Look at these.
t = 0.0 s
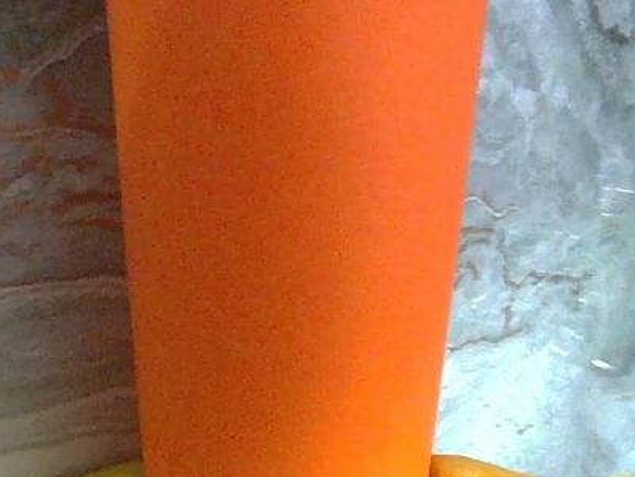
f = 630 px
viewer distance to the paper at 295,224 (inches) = 2.2
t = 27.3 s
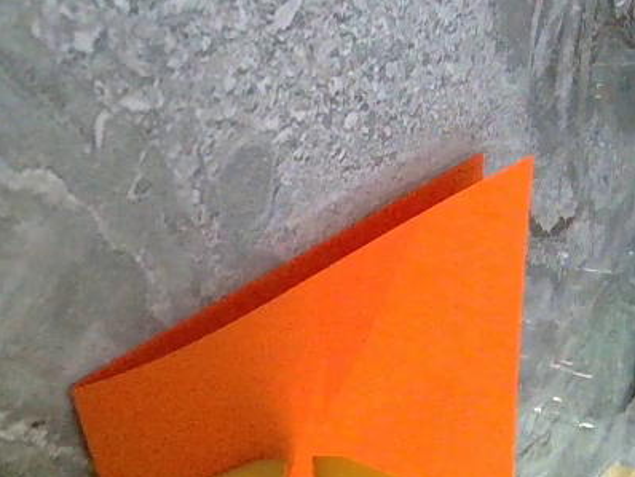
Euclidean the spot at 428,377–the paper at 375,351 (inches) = 0.8
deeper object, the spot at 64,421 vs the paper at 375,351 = paper at 375,351
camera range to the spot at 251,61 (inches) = 3.1
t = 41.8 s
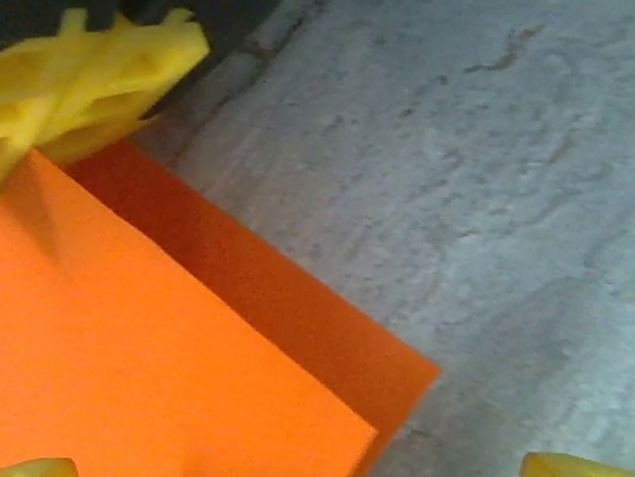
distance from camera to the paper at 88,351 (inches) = 4.2
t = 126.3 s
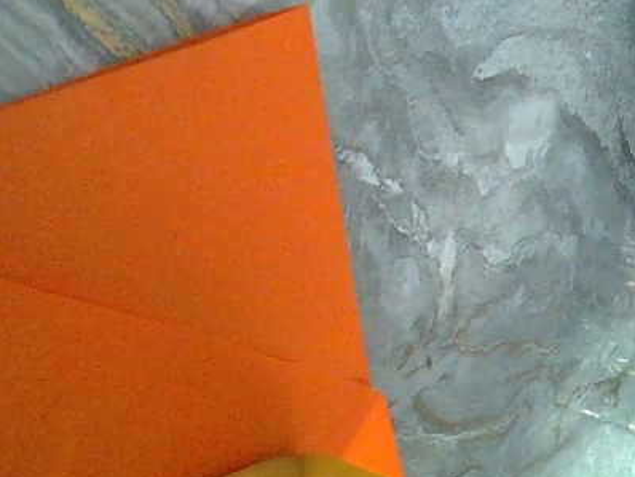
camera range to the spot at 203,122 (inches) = 2.7
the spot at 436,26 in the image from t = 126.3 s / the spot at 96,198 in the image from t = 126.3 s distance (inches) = 2.6
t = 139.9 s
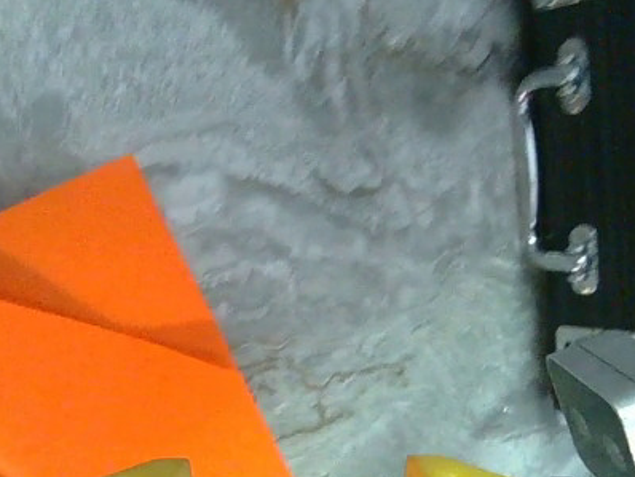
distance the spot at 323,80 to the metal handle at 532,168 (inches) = 6.2
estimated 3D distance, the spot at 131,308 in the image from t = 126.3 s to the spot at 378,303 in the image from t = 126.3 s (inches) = 1.9
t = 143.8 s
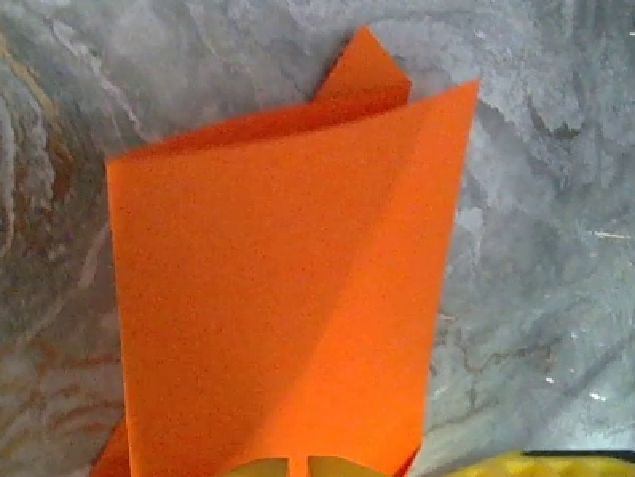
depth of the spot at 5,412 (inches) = 3.4
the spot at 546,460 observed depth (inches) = 7.2
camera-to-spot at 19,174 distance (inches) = 3.2
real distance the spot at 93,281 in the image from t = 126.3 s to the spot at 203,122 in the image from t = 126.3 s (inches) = 0.8
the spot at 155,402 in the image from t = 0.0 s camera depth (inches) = 2.5
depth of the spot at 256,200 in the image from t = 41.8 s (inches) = 5.1
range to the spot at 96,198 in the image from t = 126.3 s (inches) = 2.4
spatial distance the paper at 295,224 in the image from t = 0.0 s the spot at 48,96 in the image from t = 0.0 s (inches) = 1.3
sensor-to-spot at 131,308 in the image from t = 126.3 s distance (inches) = 2.6
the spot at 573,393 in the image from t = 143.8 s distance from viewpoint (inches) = 10.1
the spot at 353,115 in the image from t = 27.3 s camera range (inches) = 3.8
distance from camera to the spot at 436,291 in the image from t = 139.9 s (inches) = 11.5
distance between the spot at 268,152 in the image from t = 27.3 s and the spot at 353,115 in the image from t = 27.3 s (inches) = 0.8
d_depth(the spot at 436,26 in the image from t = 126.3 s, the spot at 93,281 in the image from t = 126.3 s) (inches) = 1.5
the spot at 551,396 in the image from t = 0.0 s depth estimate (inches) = 8.6
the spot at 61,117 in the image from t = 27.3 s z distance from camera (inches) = 2.4
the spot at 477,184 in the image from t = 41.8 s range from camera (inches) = 4.8
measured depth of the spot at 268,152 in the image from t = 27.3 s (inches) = 3.3
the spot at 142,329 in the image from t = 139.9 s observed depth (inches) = 6.7
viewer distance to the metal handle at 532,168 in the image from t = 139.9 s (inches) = 13.5
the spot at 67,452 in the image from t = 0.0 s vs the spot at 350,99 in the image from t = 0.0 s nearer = spot at 350,99 in the image from t = 0.0 s
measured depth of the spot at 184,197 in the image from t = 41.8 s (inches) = 5.2
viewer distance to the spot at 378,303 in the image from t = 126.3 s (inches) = 4.1
